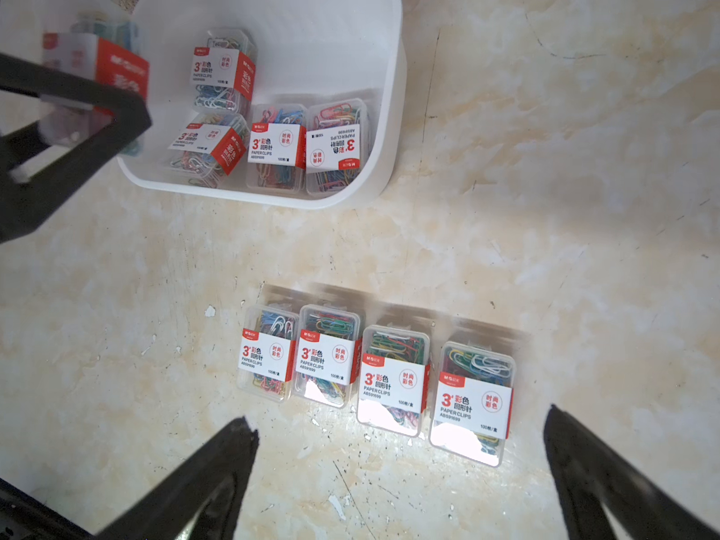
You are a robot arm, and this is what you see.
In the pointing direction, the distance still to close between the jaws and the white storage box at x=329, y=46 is 0.266 m.
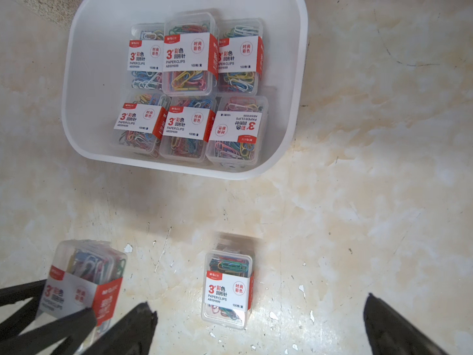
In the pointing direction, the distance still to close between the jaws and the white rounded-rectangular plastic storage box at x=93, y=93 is 0.214 m.
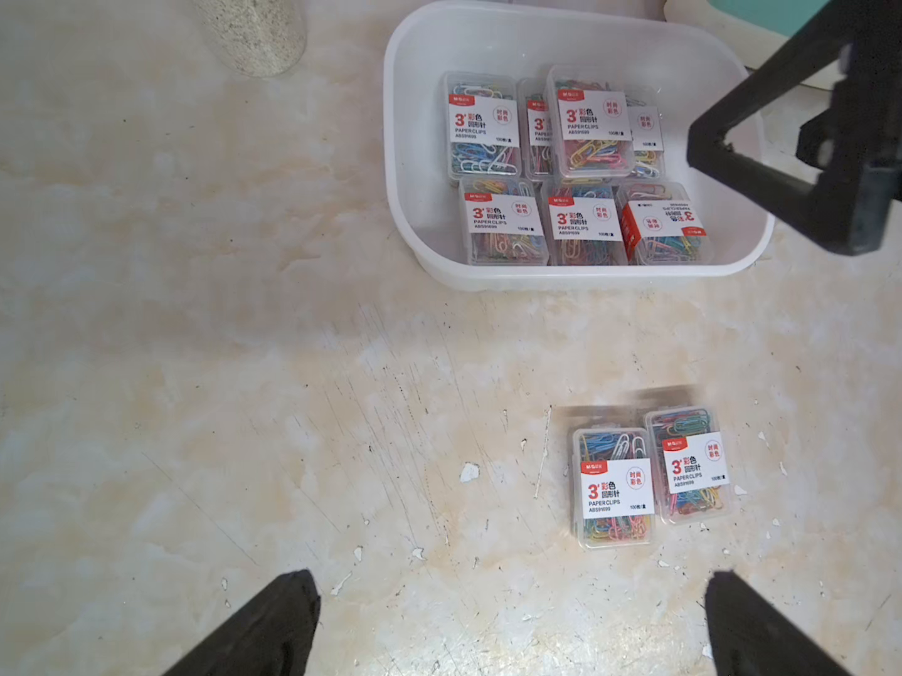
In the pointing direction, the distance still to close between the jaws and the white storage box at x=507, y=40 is 0.267 m.
